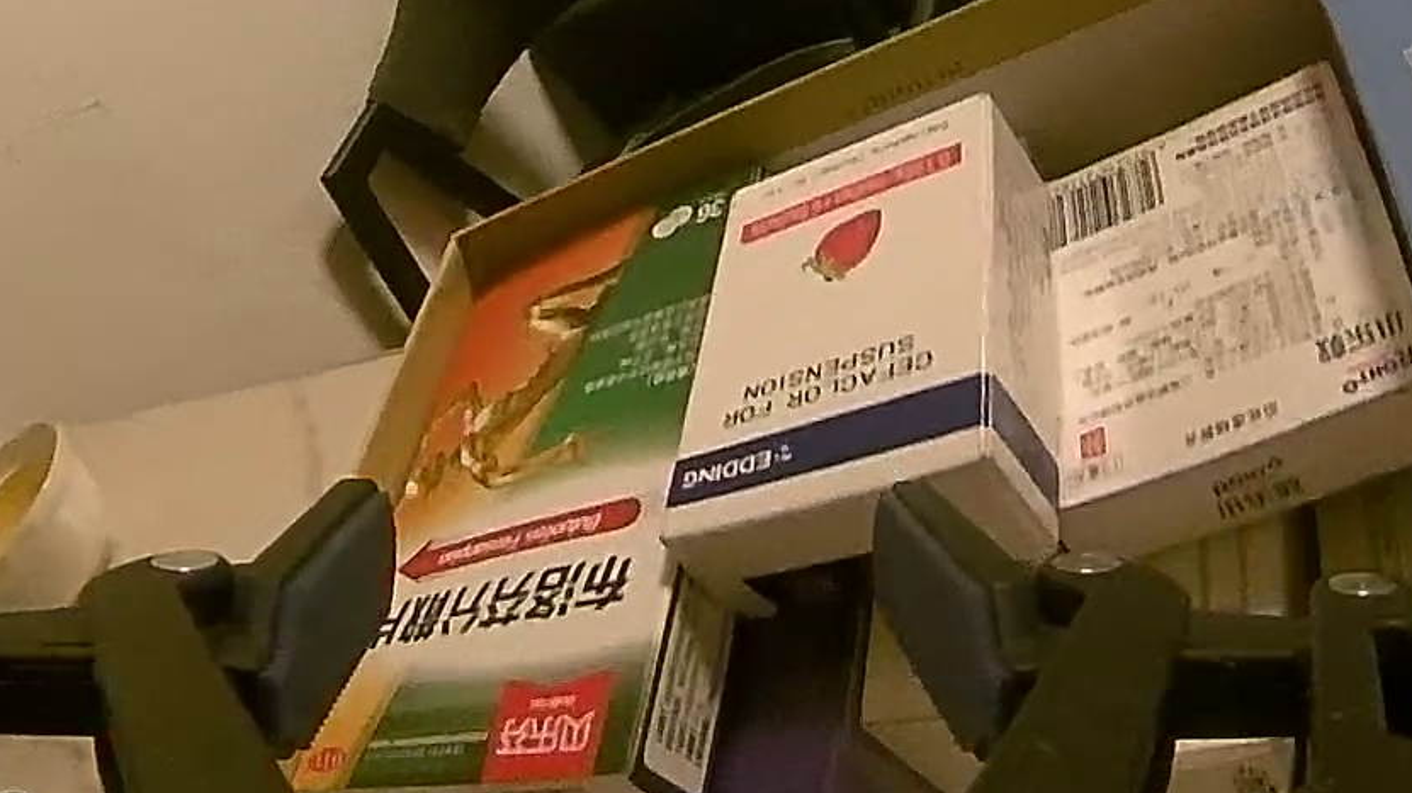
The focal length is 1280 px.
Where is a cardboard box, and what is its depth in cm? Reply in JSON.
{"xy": [881, 323], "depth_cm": 20.3}
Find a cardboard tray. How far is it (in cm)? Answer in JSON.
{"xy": [1183, 17], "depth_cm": 22.9}
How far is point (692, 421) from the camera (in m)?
0.215
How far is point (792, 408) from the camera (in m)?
0.202
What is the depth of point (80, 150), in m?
0.919
